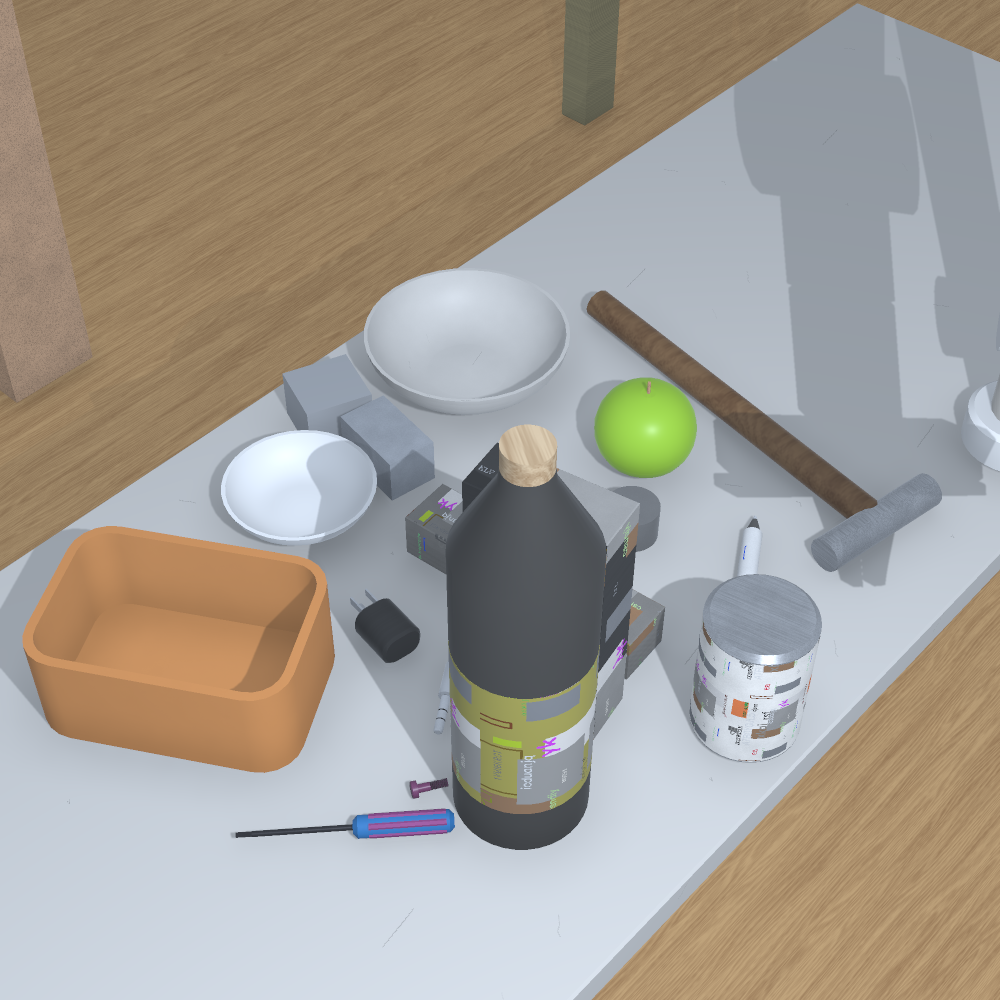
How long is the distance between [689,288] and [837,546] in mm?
335

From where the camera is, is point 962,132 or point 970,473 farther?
point 962,132

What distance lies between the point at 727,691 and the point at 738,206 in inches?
24.36

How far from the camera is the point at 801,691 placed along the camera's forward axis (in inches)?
41.60

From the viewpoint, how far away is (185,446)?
8.381ft

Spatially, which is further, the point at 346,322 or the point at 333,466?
the point at 346,322

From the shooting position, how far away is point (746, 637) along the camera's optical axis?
102.9 centimetres

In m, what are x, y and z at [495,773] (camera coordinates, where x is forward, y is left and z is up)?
(0.996, 0.003, -0.163)

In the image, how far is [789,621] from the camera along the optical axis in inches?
40.87

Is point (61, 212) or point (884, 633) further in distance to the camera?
point (61, 212)

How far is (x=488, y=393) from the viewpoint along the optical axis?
134.1cm

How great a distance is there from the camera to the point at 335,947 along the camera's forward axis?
1.003m

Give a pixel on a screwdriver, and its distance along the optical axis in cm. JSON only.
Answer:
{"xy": [379, 825], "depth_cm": 104.5}

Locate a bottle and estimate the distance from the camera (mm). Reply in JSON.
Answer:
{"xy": [523, 648], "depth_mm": 907}

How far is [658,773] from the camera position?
109.1 cm

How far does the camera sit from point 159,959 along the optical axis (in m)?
0.997

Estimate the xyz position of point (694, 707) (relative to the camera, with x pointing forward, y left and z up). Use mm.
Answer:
(1097, -128, -136)

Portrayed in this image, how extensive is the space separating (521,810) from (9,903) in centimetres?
31.8

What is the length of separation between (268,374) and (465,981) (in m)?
1.786
